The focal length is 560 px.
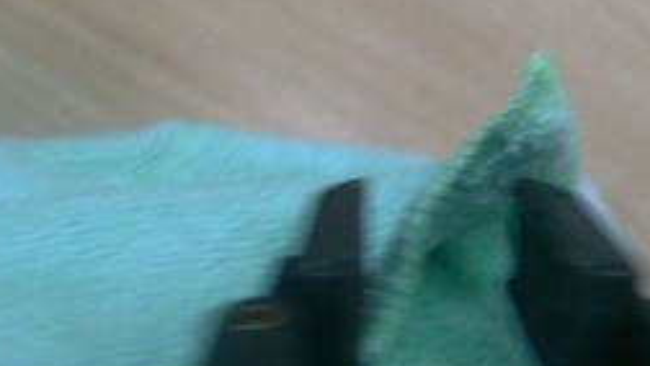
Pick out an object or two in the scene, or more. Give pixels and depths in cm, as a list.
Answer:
- cloth (78, 259): 13.0 cm

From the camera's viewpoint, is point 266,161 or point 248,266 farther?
point 266,161

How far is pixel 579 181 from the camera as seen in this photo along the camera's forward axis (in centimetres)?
14.6

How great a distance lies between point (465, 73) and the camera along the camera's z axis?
171 millimetres

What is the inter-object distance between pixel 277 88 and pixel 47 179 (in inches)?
2.73

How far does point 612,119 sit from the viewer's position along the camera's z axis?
153 mm

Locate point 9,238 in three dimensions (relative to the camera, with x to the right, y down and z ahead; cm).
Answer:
(-7.1, 1.3, 13.5)

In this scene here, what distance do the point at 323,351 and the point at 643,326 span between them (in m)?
0.04

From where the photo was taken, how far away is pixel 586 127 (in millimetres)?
154

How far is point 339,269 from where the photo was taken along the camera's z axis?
0.07m

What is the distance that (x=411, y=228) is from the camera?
0.356ft

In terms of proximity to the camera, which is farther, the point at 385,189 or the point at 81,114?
the point at 81,114

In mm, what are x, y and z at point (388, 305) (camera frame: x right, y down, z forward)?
(12, 23, 104)

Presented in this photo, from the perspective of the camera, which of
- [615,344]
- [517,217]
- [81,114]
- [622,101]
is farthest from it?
[81,114]

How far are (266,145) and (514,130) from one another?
7.7 centimetres

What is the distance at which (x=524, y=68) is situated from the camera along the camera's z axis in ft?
0.55

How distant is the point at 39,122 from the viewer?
19.3 cm

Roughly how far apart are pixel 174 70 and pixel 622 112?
0.14 m
